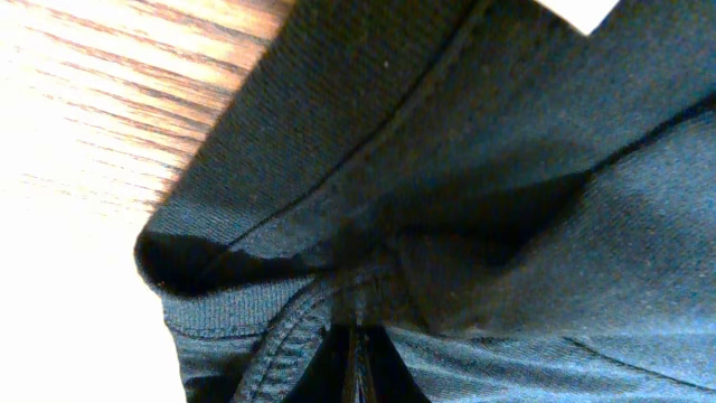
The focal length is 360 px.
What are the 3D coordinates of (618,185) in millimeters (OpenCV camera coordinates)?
(45, -3, 63)

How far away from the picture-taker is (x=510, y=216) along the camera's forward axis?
72mm

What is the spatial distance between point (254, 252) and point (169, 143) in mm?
28

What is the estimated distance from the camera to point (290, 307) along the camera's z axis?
87 millimetres

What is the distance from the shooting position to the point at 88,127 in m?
0.07

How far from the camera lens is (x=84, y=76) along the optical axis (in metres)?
0.06

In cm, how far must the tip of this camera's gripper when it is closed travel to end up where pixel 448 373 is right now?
2.9

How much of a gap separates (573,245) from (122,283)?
0.11 meters

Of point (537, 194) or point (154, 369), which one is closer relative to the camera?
point (537, 194)

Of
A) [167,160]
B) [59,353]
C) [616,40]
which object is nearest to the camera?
[616,40]

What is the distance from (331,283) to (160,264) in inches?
1.52

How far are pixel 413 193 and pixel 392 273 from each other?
2.1 centimetres

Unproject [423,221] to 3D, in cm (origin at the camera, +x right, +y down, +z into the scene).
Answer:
(1.3, 0.4, 7.5)

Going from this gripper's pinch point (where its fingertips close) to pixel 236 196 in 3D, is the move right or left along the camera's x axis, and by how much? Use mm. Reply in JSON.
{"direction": "left", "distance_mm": 23}

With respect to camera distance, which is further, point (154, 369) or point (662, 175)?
point (154, 369)

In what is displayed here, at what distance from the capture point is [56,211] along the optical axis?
8.3 cm

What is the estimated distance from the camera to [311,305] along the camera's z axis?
0.280 feet

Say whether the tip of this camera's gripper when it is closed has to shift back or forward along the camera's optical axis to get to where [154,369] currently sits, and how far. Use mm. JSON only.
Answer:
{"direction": "forward", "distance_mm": 35}

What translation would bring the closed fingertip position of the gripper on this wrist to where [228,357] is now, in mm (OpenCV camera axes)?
(-35, 9, 3)

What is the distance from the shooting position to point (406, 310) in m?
0.09

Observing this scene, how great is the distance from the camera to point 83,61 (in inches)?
2.38

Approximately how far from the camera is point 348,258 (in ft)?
0.27

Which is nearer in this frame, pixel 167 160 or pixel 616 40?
pixel 616 40

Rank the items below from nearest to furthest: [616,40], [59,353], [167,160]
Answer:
[616,40] → [167,160] → [59,353]

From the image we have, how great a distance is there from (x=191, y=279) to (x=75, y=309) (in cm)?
5.7

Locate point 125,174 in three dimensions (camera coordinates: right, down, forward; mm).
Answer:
(-49, -6, 75)
